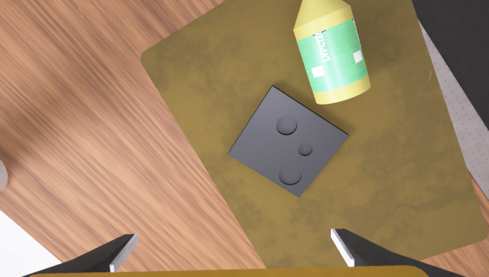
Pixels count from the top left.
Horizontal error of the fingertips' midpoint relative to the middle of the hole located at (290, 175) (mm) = 89
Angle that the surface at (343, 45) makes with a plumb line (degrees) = 75
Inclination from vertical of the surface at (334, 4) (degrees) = 46
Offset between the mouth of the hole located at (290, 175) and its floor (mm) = 4
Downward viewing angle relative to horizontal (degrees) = 71
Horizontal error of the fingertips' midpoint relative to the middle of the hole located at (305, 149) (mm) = 78
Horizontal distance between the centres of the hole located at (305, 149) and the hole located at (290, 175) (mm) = 44
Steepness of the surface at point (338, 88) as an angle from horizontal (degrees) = 16
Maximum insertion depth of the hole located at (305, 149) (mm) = 5
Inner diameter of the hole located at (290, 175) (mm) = 33
